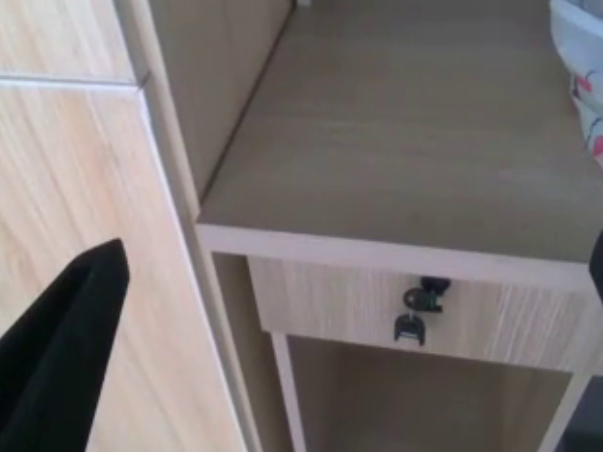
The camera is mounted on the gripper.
Input: Tell me the distance from the camera to the spot at pixel (188, 396).
Output: 64.5 centimeters
Input: Tell me the distance from the camera to the spot at pixel (319, 282).
Output: 48.8 centimeters
Input: Tell me the distance from the camera to the spot at pixel (401, 406).
Output: 94.8 centimeters
Input: Tell me the distance from the camera to the spot at pixel (373, 153).
Output: 49.8 centimeters
